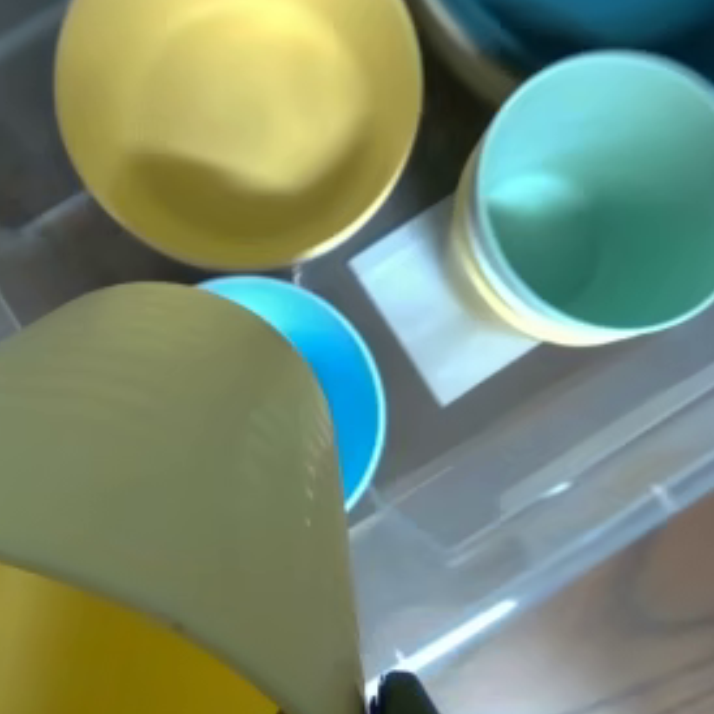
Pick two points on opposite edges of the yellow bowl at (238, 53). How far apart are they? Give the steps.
Physical size: about 11.8 cm
Edge pixels: (58, 108), (420, 108)
Apparent size = 420 - 58 = 362 px
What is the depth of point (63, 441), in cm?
8.5
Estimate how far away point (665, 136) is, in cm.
25.2
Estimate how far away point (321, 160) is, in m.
0.320
